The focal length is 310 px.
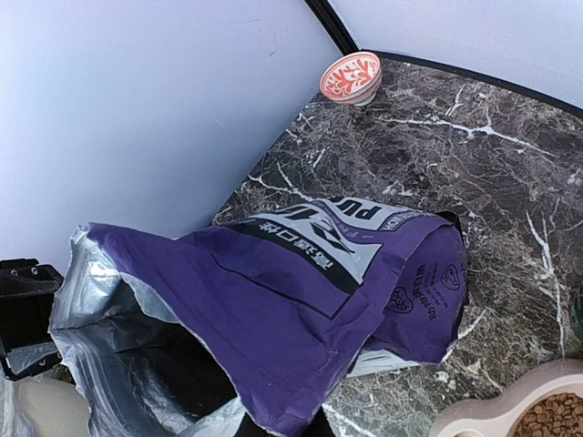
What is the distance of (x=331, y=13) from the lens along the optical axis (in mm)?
552

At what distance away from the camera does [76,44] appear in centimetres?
37.7

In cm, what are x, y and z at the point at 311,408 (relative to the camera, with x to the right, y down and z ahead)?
(0.7, 4.6, 6.6)

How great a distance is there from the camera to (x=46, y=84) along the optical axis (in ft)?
1.24

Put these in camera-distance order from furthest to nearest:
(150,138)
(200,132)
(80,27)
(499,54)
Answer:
(200,132), (150,138), (80,27), (499,54)

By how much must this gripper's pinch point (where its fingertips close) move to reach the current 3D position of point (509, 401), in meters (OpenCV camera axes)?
(0.196, 0.106, 0.095)

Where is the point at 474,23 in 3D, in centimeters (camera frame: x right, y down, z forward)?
(27.1, -27.8, 32.4)

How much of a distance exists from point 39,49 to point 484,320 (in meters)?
0.71

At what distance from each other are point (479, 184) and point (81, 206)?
2.150 ft

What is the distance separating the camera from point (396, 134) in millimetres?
442

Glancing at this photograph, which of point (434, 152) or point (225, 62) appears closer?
point (434, 152)

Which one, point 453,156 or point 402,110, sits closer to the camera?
point 453,156

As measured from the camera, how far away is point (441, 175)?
1.214 feet

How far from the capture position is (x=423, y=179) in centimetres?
38.4

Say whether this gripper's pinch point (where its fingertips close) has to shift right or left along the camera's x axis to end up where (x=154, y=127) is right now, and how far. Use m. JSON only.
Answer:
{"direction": "left", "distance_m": 0.237}

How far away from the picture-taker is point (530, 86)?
0.33 meters

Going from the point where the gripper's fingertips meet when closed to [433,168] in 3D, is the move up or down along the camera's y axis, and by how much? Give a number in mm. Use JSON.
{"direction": "up", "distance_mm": 119}

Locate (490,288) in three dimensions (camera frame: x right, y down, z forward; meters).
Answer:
(0.222, 0.074, 0.278)

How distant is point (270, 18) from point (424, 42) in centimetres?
29.5

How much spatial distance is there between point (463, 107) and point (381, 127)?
13.6 centimetres

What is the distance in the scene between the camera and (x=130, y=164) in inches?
21.00

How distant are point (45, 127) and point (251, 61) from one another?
1.327 ft

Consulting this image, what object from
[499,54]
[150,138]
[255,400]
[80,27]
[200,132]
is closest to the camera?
[255,400]

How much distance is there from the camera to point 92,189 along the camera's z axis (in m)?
0.51

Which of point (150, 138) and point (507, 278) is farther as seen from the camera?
point (150, 138)

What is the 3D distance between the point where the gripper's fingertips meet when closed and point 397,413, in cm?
27.2

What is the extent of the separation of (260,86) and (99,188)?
37.5 centimetres
